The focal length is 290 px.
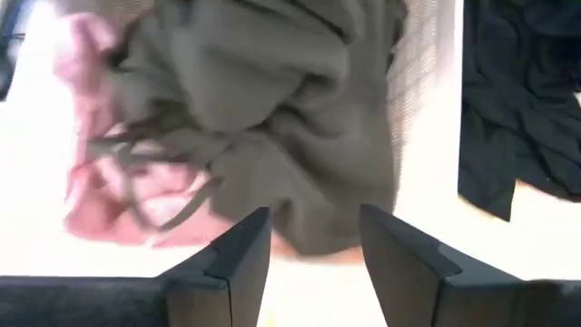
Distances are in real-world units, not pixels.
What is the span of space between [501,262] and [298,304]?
0.297 m

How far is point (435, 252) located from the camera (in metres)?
0.067

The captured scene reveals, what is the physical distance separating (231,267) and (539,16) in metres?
0.562

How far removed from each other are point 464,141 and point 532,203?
14.3 cm

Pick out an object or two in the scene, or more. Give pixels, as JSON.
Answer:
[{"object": "pink garment", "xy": [100, 182]}]

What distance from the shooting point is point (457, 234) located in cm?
41.9

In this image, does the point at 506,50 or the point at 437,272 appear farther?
the point at 506,50

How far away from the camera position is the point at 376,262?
8.9 centimetres

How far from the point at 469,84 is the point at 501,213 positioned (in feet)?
0.626

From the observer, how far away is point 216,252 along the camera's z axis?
0.067 meters

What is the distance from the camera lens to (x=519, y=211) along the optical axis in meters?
0.432

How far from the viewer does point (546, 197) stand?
17.23 inches

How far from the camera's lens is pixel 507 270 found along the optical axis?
0.416 metres

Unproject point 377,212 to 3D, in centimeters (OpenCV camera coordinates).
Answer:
(2.7, 1.5, 9.5)

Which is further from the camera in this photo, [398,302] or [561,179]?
[561,179]

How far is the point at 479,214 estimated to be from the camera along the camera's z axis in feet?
1.399

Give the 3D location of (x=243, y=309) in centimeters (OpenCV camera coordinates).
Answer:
(-1.1, 3.2, 6.6)
